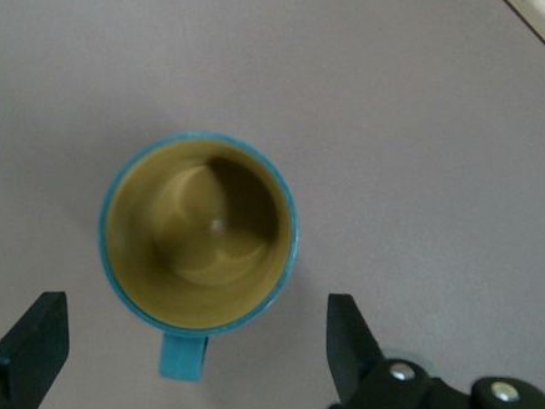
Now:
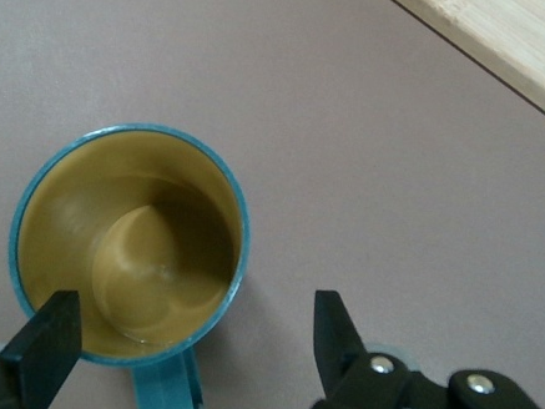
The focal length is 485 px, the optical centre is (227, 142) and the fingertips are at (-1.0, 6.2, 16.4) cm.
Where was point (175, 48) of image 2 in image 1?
out of view
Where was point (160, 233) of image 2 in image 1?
[214, 190]
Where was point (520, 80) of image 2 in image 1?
out of view
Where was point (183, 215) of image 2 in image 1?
[237, 176]
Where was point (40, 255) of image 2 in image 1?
[119, 214]
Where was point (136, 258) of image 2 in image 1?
[191, 209]
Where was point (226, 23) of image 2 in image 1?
out of view
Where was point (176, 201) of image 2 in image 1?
[231, 165]
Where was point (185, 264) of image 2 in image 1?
[233, 222]
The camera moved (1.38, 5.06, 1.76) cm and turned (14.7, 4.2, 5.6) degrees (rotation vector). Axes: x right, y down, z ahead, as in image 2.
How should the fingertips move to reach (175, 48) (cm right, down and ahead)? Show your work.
In image 1: out of view, so can't triangulate
Estimated depth ~ 30.9 cm
Right of the camera = (x - centre x) * depth / focal length = (175 - 227) * 30.9 / 485 = -3.3 cm
Down from the camera = (y - centre y) * depth / focal length = (48 - 142) * 30.9 / 485 = -6.0 cm
Offset = (right, down, depth) - fingertips = (-3.3, -6.0, 30.9) - (-1.0, 6.2, 16.4) = (-2.3, -12.2, 14.5) cm
If I closed now, would that point be between the fingertips? no
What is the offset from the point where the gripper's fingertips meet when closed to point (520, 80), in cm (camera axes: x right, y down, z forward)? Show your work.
In image 1: out of view, so can't triangulate
Estimated depth ~ 29.4 cm
Right of the camera ~ 18.0 cm
Down from the camera ~ -3.8 cm
Offset = (right, down, depth) - fingertips = (18.0, -3.8, 29.4) - (-1.0, 6.2, 16.4) = (19.0, -10.0, 13.0) cm
If I closed now, would that point be between the fingertips? no
